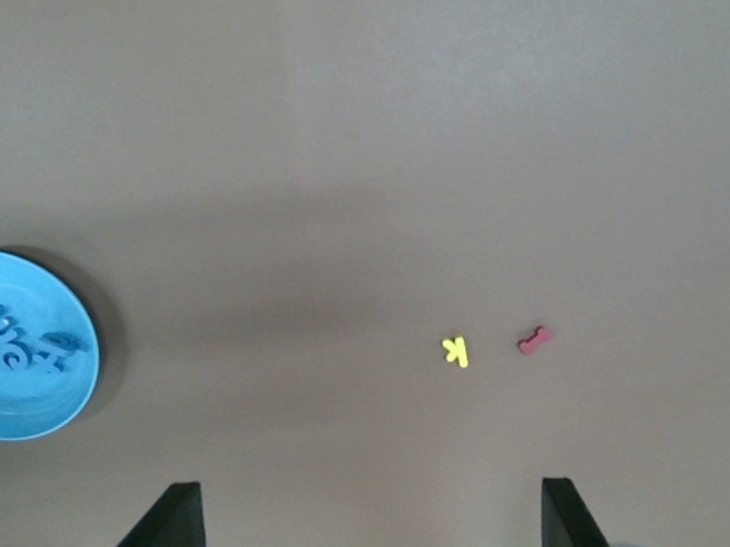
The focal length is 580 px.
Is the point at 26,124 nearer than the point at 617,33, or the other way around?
the point at 617,33

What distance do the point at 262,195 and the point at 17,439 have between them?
353mm

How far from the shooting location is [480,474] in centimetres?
62.8

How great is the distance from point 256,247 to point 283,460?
0.777 feet

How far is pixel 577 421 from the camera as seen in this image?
1.991ft

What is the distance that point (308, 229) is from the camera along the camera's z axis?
565mm

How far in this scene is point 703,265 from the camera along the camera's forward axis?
21.92 inches

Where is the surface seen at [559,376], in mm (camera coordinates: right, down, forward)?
(207, 110, 594)

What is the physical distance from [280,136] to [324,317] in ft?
0.60

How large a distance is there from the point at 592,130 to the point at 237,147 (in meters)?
0.33

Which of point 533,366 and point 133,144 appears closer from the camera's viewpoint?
point 133,144

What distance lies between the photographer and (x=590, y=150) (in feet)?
1.75

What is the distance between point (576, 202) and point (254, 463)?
435 millimetres

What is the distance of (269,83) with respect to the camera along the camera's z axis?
532 millimetres

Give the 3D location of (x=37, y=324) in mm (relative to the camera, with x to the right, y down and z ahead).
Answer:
(-324, 51, 594)

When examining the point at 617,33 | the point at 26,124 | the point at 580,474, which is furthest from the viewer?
the point at 580,474

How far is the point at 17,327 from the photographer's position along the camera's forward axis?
23.43 inches

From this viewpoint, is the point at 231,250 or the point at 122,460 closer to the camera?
the point at 231,250

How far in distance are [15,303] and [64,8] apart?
0.28 metres

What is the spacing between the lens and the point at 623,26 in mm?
504

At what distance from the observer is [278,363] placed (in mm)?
602

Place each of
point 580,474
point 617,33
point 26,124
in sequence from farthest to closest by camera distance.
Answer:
point 580,474 → point 26,124 → point 617,33

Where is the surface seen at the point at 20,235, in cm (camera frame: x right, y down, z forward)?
(-33.1, -3.6, 57.8)
